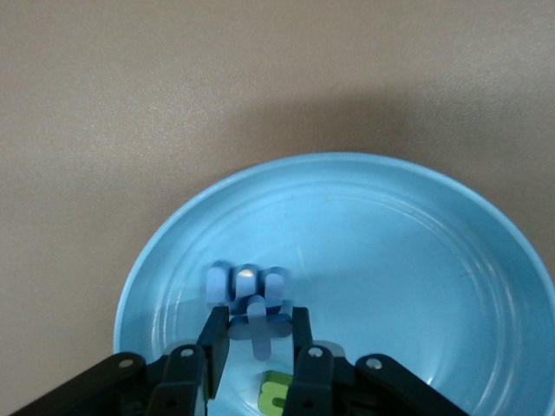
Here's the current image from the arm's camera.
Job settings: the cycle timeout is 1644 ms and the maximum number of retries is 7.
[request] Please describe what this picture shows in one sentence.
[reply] A black two-fingered gripper is positioned over a round light blue dish that contains small blue and green plastic pieces, all resting on a plain beige-brown surface.
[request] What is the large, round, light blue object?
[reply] A plate or shallow dish
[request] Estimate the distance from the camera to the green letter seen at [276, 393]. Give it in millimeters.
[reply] 172 mm.
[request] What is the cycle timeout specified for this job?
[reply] 1644 ms
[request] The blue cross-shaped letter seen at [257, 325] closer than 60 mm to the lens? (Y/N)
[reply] N.
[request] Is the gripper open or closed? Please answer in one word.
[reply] Open
